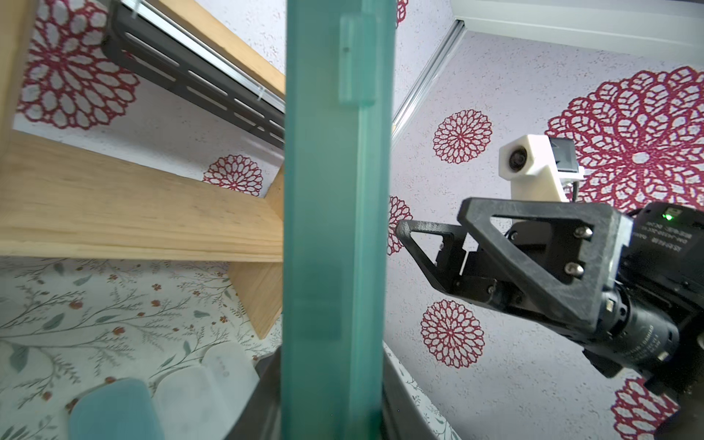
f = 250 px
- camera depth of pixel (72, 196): 25.9 cm
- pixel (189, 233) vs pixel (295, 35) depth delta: 26.9 cm
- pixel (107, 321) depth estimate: 37.8 cm
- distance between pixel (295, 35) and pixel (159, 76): 46.4 cm
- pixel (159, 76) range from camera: 38.7 cm
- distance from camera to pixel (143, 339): 38.6 cm
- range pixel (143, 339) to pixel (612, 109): 106.3 cm
